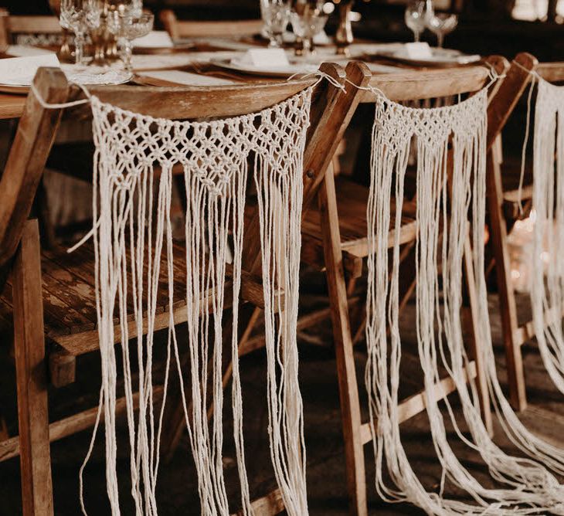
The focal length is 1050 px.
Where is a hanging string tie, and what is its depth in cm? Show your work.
Pixel: (527, 132)
Endpoints: (519, 214), (528, 69)
Size in the image = √((528 - 519)² + (214 - 69)²) = 145 px
Physical size ≈ 32.4 cm
Depth = focal length × physical size / size in the image = 1050 × 32.4 / 145 = 234.6 cm
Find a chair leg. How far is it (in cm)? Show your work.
Pixel: (505, 284)
Endpoints: (494, 145), (519, 409)
Size in the image = √((519 - 494)² + (409 - 145)²) = 265 px
Physical size ≈ 66.8 cm
Depth = focal length × physical size / size in the image = 1050 × 66.8 / 265 = 264.7 cm
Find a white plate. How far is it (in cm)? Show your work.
Pixel: (267, 70)
Endpoints: (211, 62), (316, 70)
Size in the image = √((316 - 211)² + (70 - 62)²) = 105 px
Physical size ≈ 24.1 cm
Depth = focal length × physical size / size in the image = 1050 × 24.1 / 105 = 241.0 cm
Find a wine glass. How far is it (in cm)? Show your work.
Pixel: (131, 33)
Endpoints: (125, 69), (142, 12)
Size in the image = √((142 - 125)² + (69 - 12)²) = 59 px
Physical size ≈ 13.1 cm
Depth = focal length × physical size / size in the image = 1050 × 13.1 / 59 = 233.1 cm
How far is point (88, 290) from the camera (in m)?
2.04
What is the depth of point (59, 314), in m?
1.93
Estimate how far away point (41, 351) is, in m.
1.83
